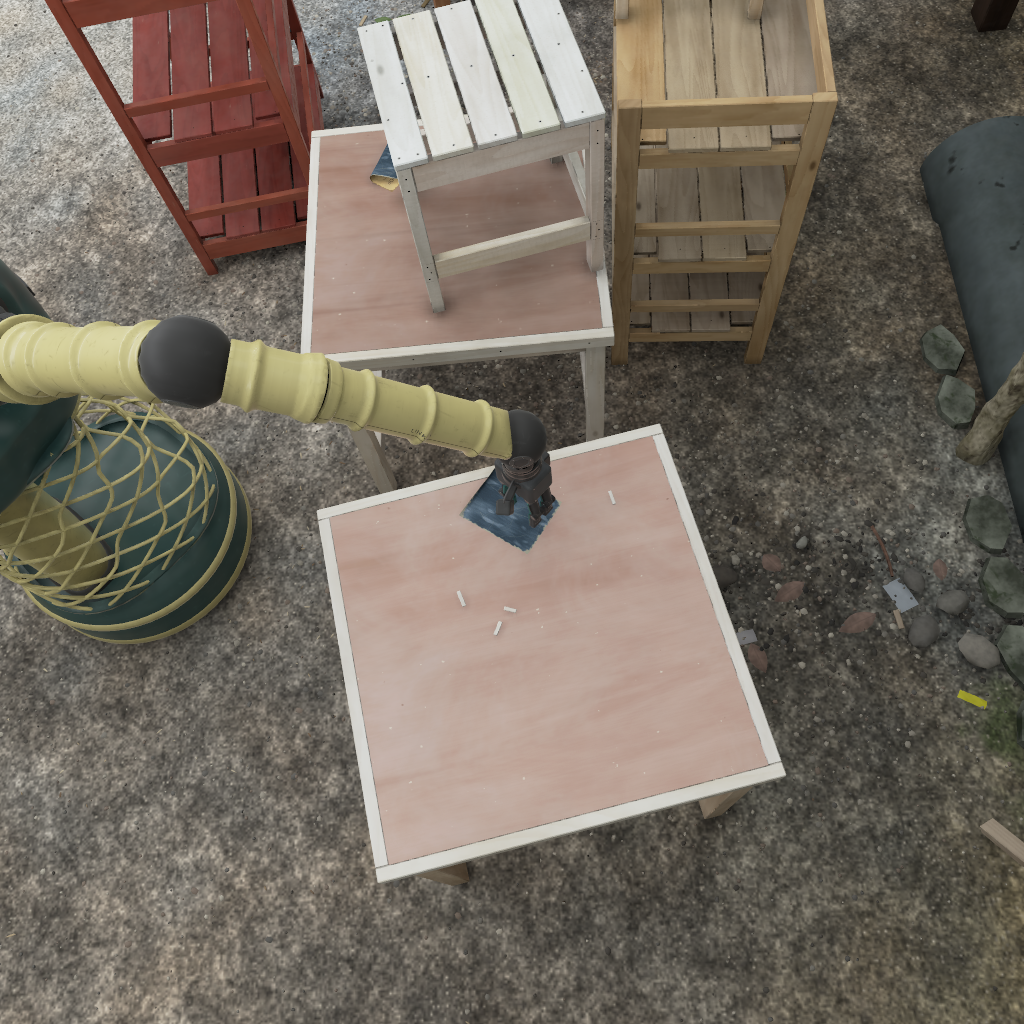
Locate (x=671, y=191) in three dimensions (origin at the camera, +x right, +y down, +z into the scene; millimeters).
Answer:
(386, -776, 2213)

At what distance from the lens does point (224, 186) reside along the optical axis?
2750mm

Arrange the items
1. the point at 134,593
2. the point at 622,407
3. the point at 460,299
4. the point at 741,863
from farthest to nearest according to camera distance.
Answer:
the point at 622,407 > the point at 134,593 > the point at 741,863 > the point at 460,299

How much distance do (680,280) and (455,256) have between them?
921mm

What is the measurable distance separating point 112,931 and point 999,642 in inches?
83.62

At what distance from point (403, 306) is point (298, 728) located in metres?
1.035

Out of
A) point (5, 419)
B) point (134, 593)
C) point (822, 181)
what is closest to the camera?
point (5, 419)

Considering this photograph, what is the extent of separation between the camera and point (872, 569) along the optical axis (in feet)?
7.332

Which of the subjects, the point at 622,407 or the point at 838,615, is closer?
the point at 838,615

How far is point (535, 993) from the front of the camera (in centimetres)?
191.9

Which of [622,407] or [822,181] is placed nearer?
[622,407]

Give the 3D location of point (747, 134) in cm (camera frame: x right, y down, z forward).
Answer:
(47.1, -75.5, 183.0)

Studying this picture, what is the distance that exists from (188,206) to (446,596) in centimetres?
195.6

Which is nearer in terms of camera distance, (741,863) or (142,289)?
(741,863)

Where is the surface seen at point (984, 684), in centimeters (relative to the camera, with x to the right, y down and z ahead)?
(108.7, 39.7, 210.3)

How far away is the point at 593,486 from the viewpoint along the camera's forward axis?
166.7 cm

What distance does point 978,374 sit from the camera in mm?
2434

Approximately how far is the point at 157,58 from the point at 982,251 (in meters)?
2.284

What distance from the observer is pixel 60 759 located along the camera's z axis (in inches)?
87.05

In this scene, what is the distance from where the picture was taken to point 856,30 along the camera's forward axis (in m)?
2.992

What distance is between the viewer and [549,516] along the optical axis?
1648 millimetres

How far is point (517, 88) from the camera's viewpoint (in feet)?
5.059

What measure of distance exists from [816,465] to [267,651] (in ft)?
4.842
